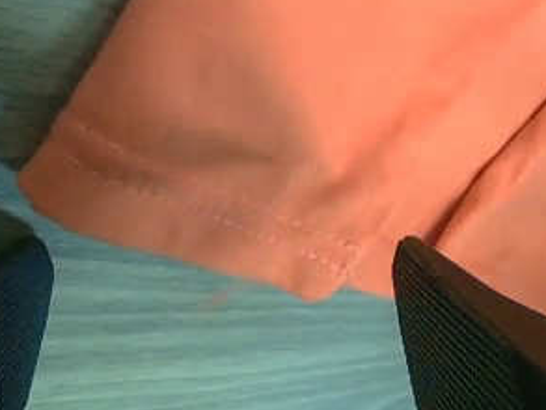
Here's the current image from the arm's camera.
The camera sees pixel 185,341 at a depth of 20cm.
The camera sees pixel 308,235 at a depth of 18cm.
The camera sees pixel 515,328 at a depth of 10cm.
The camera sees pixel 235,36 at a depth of 13cm.
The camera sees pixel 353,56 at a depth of 16cm.
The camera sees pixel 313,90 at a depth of 15cm.
